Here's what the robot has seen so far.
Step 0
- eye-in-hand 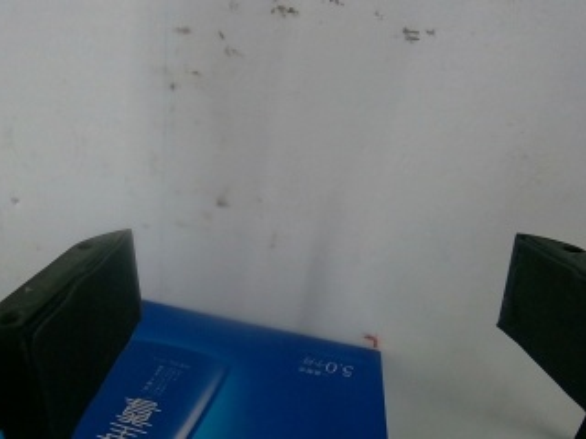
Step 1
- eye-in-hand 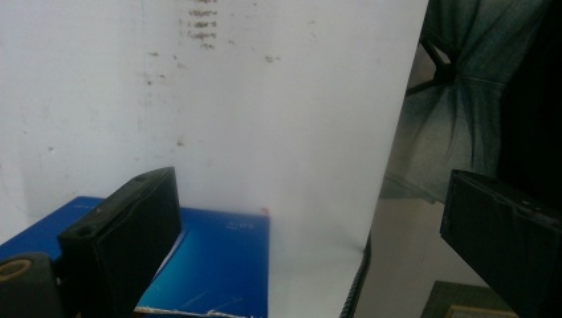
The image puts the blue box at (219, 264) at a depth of 280 mm.
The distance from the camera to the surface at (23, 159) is 345 mm.
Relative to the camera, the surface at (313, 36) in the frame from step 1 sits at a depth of 314 mm.
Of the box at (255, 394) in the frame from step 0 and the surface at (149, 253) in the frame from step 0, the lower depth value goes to the box at (255, 394) in the frame from step 0.
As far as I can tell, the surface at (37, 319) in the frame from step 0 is 60 mm from the camera.
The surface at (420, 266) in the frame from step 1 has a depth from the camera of 1204 mm.
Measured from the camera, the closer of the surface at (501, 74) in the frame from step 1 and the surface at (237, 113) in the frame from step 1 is the surface at (237, 113) in the frame from step 1.
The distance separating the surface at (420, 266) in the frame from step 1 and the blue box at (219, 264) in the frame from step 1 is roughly 1182 mm.
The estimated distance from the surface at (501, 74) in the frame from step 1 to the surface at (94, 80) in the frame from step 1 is 556 mm.
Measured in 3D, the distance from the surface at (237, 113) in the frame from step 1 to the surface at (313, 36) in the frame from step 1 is 120 mm.
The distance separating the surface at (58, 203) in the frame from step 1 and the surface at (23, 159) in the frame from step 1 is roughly 65 mm.
